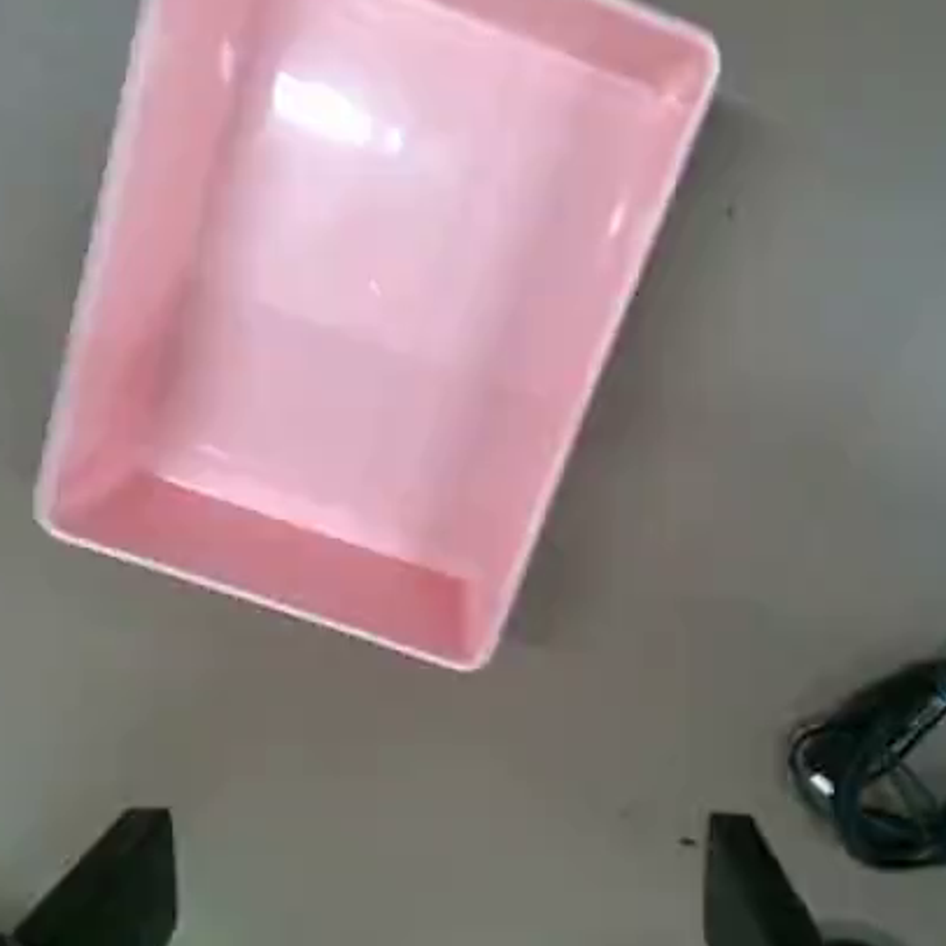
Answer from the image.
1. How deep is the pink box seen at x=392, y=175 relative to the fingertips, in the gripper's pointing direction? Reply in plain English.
Measured along the approach axis, the fingertips are short of the pink box seen at x=392, y=175 by 36.2cm.
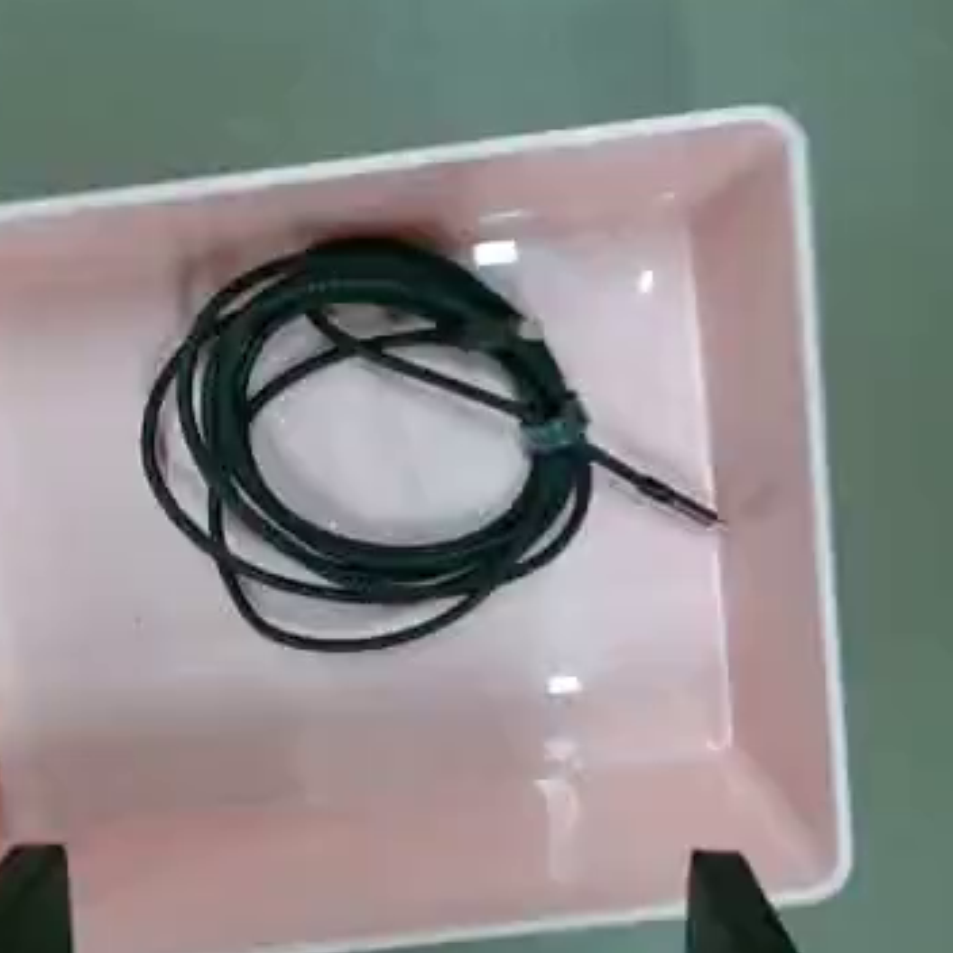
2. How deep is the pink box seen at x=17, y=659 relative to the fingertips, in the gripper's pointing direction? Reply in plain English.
Measured along the approach axis, the fingertips are short of the pink box seen at x=17, y=659 by 26.0cm.
